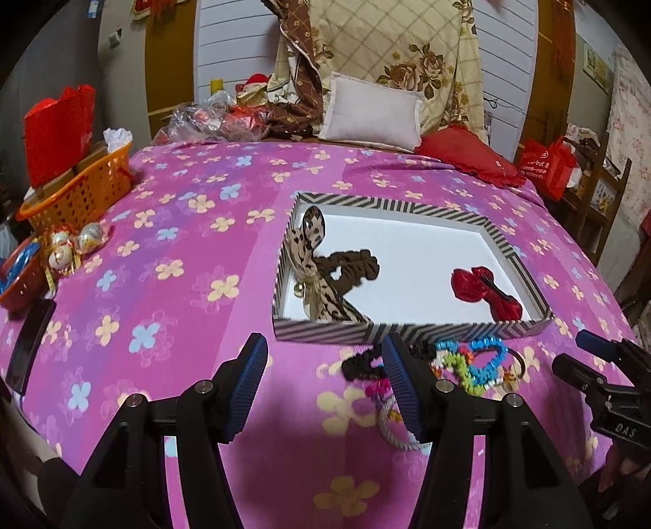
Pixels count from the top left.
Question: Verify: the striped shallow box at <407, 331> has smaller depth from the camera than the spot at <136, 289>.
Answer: Yes.

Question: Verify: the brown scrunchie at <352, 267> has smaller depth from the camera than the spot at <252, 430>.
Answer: No.

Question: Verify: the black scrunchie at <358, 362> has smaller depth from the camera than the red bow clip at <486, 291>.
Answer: Yes.

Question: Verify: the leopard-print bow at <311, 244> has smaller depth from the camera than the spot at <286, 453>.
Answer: No.

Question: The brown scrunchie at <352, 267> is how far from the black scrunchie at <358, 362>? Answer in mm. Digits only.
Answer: 107

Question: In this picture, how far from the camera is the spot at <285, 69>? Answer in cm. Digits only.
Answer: 78.3

